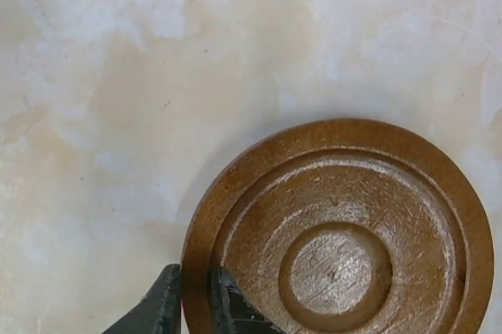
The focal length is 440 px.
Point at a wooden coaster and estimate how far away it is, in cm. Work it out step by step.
Position in the image: (344, 224)
Edge pixels: (184, 244), (490, 241)
Apparent span = sqrt((490 - 184)^2 + (244 - 241)^2) = 306 px
Real span ≈ 10.9 cm
Distance from the camera = focal length * real span / apparent span = 440 * 10.9 / 306 = 15.7 cm
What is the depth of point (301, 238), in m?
0.155
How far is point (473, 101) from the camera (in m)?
0.155
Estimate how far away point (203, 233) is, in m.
0.152
